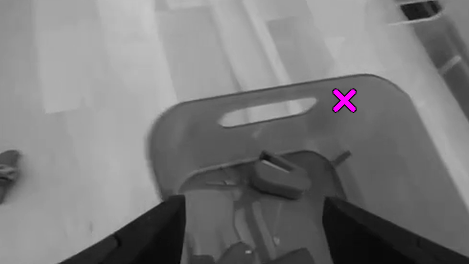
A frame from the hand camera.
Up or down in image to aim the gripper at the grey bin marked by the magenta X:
Up
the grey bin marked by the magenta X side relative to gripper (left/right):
Right
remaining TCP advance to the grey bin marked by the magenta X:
0.085 m
